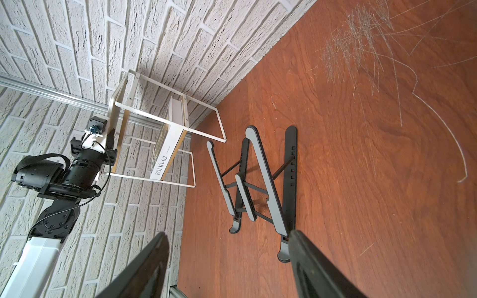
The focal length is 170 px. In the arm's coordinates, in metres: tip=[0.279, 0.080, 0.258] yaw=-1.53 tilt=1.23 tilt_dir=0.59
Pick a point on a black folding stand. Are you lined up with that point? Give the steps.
Black folding stand: at (287, 208)
Going straight down, the gripper lands at: (389, 241)
Offset right in the image ≈ -0.151 m
Offset up in the image ≈ 0.055 m
Image right, in the arm's axes = (cos(yaw), sin(yaw)) = (cos(-1.53), sin(-1.53)) = (0.041, -0.999)
Image up, in the arm's axes = (-sin(yaw), cos(yaw)) = (0.999, 0.041)
Move = offset right × image right + offset up × image up = -0.151 × (0.041, -0.999) + 0.055 × (0.999, 0.041) = (0.049, 0.153) m
Target = tip + move = (0.279, 0.080) + (0.049, 0.153) = (0.328, 0.233) m
Distance to move = √(0.049² + 0.153²) = 0.161 m
Lined up (within 0.02 m)? 0.161 ≥ 0.02, so no
